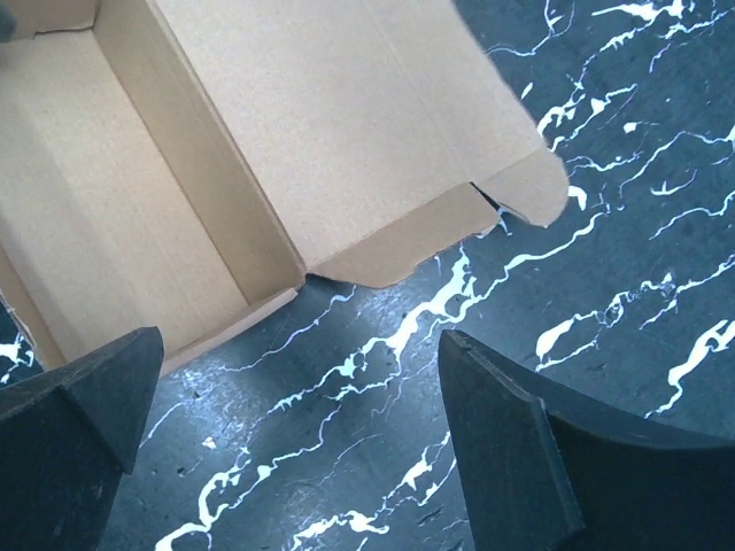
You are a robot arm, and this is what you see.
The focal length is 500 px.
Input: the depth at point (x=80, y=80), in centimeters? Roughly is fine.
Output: I'd estimate 25 cm.
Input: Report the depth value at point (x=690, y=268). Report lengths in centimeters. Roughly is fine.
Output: Depth: 28 cm.
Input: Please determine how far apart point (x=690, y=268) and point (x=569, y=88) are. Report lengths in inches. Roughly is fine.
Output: About 5 in.
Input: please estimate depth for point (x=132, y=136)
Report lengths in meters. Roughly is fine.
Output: That's 0.25 m.
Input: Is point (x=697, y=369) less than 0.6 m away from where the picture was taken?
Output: yes
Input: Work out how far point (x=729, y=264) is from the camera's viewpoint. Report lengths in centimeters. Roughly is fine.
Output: 29 cm.
